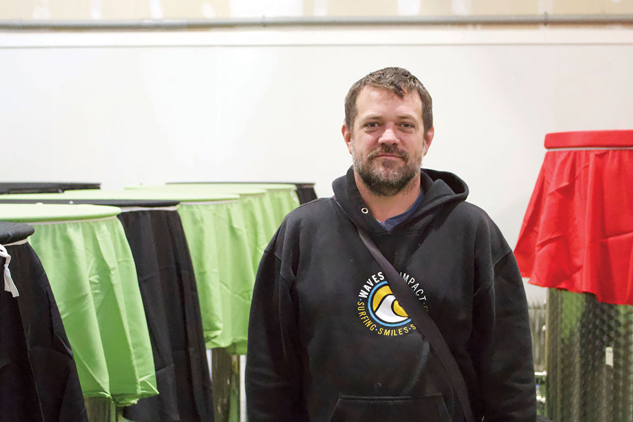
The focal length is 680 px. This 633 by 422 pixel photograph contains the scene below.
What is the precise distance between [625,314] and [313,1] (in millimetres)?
2571

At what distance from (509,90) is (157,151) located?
2068 mm

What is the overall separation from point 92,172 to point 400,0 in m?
2.08

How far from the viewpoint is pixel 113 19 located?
405cm

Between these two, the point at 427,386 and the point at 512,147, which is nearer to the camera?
the point at 427,386

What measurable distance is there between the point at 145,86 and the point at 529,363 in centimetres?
324

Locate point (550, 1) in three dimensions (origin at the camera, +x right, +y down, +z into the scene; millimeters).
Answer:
(1291, -1154, 3727)

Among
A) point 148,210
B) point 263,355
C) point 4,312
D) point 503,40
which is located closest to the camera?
point 4,312

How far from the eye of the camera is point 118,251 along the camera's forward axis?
172cm

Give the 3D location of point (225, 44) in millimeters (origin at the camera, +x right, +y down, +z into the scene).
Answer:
(-525, -965, 3967)

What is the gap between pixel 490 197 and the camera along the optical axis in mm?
3772

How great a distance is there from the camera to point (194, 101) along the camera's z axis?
4030mm

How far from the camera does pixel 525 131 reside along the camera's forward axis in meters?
3.75

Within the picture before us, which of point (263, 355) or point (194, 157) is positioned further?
point (194, 157)

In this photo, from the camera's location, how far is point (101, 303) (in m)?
1.64

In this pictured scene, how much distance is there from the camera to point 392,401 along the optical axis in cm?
126

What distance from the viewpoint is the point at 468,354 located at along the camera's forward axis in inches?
52.8

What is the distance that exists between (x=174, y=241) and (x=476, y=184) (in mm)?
2244

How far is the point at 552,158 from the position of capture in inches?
92.3

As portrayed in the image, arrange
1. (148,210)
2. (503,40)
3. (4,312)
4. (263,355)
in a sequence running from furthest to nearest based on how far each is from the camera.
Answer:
(503,40) → (148,210) → (263,355) → (4,312)

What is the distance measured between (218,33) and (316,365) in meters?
3.01

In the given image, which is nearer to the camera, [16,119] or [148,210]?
[148,210]

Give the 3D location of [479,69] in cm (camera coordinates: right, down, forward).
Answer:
(91, -79, 377)
